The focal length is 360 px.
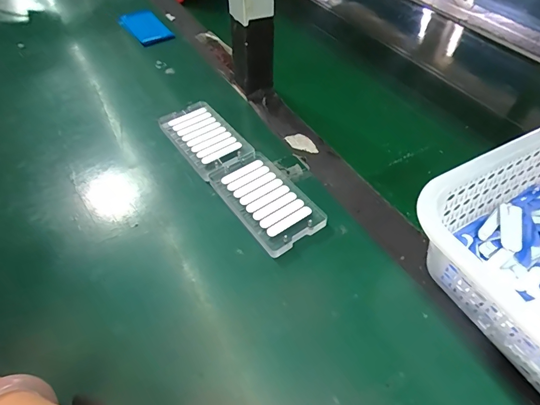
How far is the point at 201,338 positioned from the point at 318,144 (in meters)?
0.257

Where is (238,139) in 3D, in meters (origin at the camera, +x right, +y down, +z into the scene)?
(-0.038, -0.076, 0.430)

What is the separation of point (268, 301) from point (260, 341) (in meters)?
0.034

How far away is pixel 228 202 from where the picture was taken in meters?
0.376

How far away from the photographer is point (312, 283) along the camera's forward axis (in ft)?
1.053

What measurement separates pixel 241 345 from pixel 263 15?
34.5cm

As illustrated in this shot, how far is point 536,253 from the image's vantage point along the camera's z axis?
0.315 meters

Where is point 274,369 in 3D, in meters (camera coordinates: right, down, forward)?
(0.004, 0.129, 0.277)

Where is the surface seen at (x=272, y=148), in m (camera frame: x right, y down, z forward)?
(0.003, -0.065, 0.428)

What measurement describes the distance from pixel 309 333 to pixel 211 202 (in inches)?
6.82

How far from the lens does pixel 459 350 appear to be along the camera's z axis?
0.281 m

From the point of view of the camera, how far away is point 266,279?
12.82 inches

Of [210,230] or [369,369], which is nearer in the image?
[369,369]

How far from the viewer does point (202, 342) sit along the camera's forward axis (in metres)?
0.293

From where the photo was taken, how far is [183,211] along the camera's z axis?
0.388 metres

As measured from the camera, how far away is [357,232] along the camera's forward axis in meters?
0.353

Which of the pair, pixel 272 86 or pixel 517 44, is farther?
pixel 517 44

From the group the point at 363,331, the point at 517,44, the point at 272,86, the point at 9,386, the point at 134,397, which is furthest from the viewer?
the point at 517,44

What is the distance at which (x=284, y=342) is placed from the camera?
291 mm

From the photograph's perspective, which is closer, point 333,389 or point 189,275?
point 333,389

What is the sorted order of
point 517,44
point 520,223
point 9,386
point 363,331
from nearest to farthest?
point 9,386, point 363,331, point 520,223, point 517,44

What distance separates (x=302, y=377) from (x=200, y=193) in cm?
21.6

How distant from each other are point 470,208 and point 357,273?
0.386 ft
